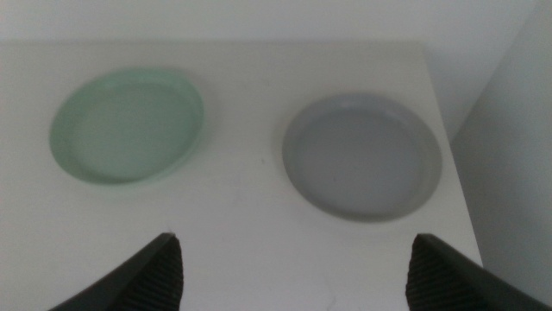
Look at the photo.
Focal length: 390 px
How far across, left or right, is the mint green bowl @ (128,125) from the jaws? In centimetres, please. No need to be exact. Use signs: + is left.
+20
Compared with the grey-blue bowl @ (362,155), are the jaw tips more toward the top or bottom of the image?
bottom
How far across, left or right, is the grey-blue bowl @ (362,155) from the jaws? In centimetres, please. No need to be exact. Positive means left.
-10
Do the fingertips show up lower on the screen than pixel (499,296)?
no
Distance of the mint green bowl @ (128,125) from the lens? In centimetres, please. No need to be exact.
50
